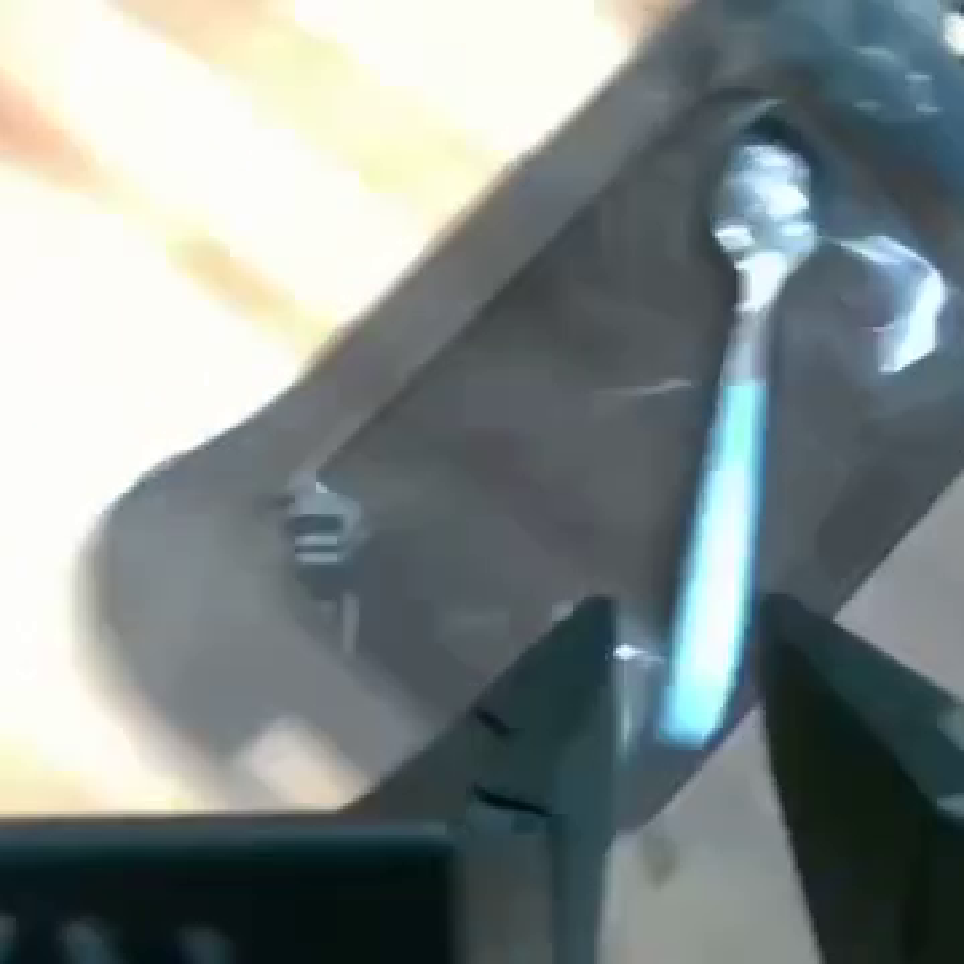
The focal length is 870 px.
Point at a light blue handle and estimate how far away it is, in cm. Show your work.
Pixel: (716, 590)
Opposite edges: (687, 746), (756, 381)
Span in pixels = √((756 − 687)² + (746 − 381)²) = 371 px
Physical span ≈ 9.6 cm
Depth = focal length × physical span ÷ span in pixels = 870 × 9.6 ÷ 371 = 22.5 cm
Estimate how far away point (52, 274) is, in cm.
20.0
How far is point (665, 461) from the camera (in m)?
0.225
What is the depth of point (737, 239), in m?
0.224
